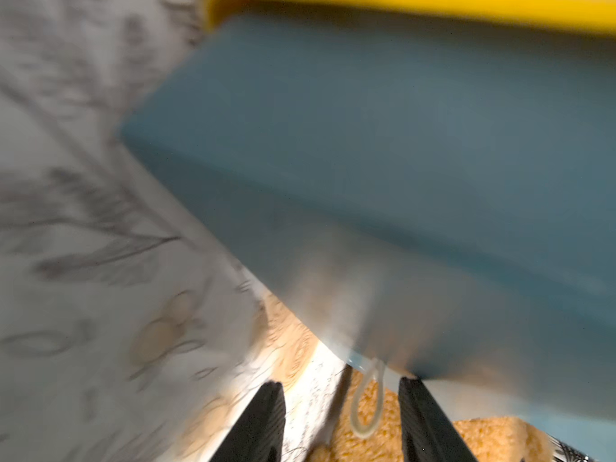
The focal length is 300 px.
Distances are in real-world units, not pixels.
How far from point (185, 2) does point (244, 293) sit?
0.064 m

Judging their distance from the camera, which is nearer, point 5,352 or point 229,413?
point 5,352

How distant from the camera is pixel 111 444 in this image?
67mm

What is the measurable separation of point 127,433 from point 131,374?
14 mm

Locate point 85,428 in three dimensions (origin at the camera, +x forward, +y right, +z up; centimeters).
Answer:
(6.0, -4.0, -3.4)

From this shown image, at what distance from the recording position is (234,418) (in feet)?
0.364

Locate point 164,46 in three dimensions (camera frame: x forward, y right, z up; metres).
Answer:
(0.048, -0.022, 0.027)

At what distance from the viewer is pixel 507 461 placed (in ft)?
0.698

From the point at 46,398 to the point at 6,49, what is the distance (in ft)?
0.155

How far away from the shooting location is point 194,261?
0.068 meters

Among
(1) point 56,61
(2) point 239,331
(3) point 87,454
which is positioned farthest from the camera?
(2) point 239,331

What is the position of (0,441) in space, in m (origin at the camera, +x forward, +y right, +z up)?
(0.050, -0.045, -0.029)

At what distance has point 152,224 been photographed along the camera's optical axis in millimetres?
57

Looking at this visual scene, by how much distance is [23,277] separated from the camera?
45 mm

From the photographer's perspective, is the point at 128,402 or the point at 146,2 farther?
the point at 128,402

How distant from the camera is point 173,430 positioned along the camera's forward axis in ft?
0.273

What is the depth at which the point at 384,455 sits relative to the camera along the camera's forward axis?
8.35 inches

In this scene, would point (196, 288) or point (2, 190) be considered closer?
point (2, 190)

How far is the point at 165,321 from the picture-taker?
67 mm

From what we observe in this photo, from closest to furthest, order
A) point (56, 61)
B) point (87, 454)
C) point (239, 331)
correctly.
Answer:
point (56, 61)
point (87, 454)
point (239, 331)

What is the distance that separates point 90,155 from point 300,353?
125 millimetres

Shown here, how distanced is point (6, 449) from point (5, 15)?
5.6 cm
